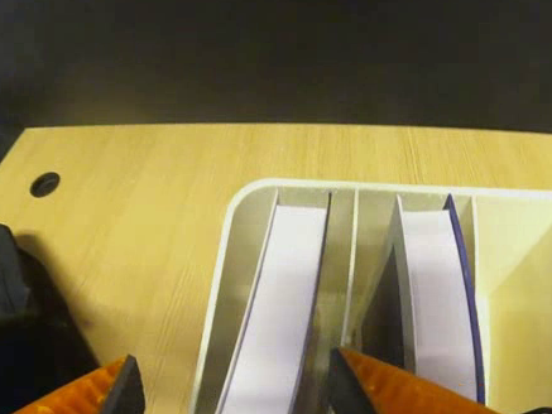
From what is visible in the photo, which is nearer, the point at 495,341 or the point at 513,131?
the point at 495,341

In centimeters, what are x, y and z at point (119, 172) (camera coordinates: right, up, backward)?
(-22.5, 5.6, -55.3)

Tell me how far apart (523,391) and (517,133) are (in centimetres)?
42.5

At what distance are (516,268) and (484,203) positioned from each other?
0.385 ft

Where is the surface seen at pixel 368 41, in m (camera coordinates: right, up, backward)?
(0.106, 0.201, -0.401)

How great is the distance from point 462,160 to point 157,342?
45.3 cm

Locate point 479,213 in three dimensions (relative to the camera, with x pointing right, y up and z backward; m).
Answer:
(0.148, -0.007, -0.269)

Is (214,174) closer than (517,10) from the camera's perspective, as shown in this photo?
No

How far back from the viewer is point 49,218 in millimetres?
508

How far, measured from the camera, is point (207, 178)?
0.528m

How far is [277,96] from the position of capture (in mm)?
502

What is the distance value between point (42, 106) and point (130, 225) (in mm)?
285

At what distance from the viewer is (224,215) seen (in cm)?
48.7

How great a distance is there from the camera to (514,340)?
1.003 feet

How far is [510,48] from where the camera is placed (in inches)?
14.70

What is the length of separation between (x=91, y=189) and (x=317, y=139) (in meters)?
0.330

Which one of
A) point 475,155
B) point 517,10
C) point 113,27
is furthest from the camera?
point 475,155

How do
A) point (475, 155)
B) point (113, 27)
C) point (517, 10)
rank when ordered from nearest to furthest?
point (517, 10)
point (113, 27)
point (475, 155)

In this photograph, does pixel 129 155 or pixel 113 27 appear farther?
pixel 129 155

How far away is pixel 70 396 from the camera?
0.350 ft

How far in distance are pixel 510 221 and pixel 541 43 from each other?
0.867ft

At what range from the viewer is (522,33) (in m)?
0.348

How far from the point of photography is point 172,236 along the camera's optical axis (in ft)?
1.546
